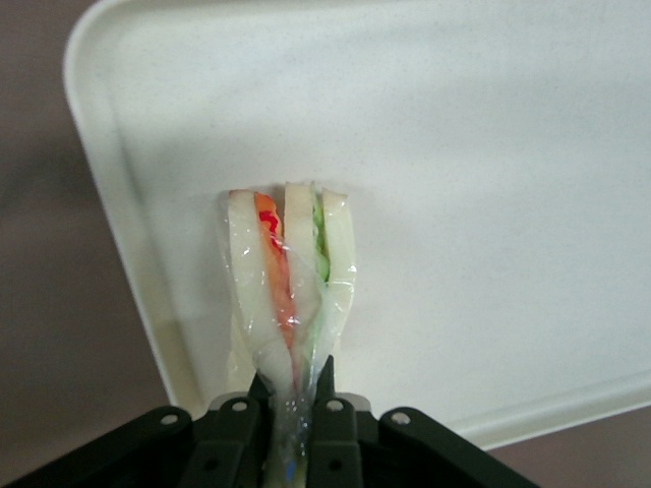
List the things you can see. A wrapped sandwich, a white tray, a black gripper and a brownish-grey surface.
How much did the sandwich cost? Can't tell from the photo.
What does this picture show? A black gripper is holding a clear-wrapped sandwich with red and green fillings over a white tray.
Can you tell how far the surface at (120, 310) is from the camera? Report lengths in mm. Around 189 mm.
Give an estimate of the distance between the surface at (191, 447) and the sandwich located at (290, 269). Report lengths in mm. Approximately 68 mm.
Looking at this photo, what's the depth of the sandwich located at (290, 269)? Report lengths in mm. Depth: 152 mm.
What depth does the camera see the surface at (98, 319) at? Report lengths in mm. Estimated at 188 mm.
